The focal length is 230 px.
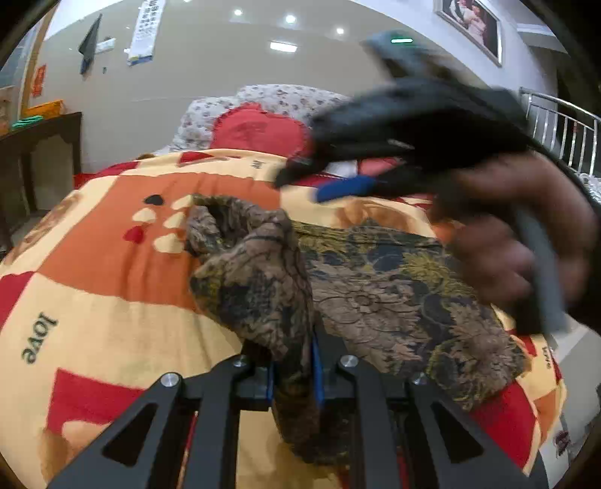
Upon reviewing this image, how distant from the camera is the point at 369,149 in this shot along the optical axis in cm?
10.9

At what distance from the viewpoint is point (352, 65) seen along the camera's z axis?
95.9cm

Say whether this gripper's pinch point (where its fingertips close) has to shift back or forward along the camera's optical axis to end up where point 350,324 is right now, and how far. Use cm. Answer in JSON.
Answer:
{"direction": "forward", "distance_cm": 7.2}

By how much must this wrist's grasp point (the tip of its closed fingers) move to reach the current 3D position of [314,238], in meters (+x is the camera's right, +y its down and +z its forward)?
(0.033, -0.059, 0.177)

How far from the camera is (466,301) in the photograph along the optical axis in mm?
240

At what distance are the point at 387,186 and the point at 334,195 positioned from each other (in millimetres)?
47

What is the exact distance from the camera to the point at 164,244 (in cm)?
24.1

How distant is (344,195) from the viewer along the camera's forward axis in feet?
0.618

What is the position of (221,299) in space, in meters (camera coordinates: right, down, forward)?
(-0.024, 0.015, 0.078)

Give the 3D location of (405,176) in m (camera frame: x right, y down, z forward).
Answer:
(0.087, -0.060, 0.150)

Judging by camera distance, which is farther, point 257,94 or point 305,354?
point 257,94

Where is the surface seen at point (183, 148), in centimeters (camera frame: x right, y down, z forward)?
(-47.5, -47.8, 85.8)

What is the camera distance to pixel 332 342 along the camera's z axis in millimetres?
91

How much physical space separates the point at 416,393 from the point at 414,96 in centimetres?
11.8

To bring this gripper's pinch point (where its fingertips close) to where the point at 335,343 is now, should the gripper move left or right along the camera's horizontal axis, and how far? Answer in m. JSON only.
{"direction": "right", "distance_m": 0.019}

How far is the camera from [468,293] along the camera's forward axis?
0.833ft

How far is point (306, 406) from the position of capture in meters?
0.090

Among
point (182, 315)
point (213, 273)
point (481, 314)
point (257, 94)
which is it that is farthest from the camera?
point (257, 94)

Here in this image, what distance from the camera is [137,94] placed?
90.9 cm

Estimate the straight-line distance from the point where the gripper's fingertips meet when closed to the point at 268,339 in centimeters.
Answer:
5.3

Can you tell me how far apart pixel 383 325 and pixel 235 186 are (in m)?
0.296

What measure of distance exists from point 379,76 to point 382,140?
1.450 m

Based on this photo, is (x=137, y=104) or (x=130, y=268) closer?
(x=130, y=268)

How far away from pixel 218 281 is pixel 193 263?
0.581ft

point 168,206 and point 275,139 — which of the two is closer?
point 168,206

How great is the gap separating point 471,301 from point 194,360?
33.9 cm

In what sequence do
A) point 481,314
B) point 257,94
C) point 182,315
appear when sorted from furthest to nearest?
point 257,94 → point 481,314 → point 182,315
